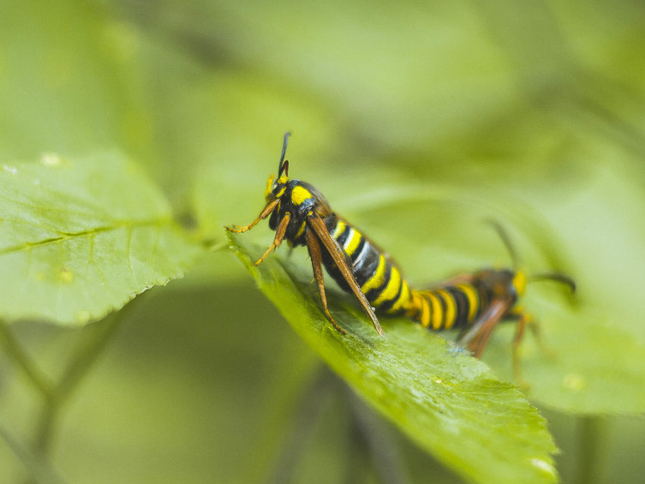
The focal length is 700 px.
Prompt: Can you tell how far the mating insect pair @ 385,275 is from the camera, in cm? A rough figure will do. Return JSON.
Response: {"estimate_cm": 13}

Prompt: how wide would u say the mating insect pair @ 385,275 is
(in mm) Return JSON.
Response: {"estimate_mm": 16}

